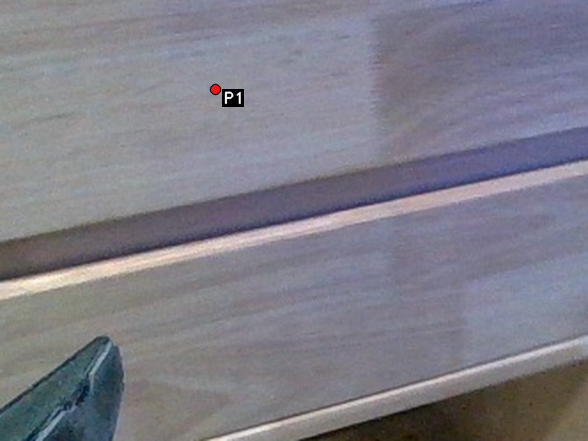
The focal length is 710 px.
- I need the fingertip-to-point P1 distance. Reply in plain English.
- Point P1 lies roughly 24.6 centimetres from the fingertips.
